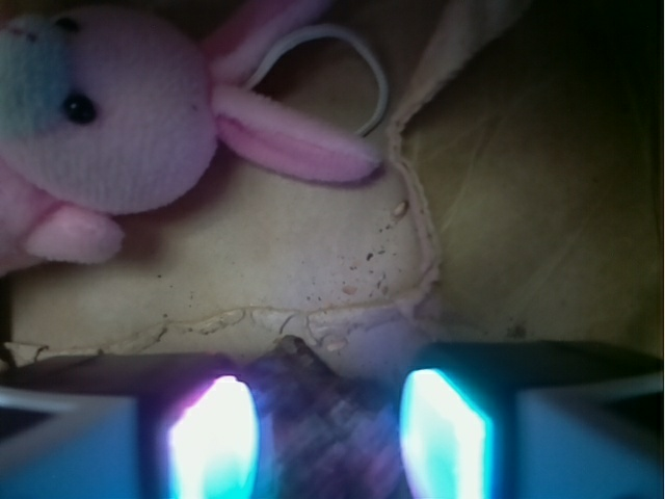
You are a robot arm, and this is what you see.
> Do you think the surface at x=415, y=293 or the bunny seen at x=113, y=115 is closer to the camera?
bunny seen at x=113, y=115
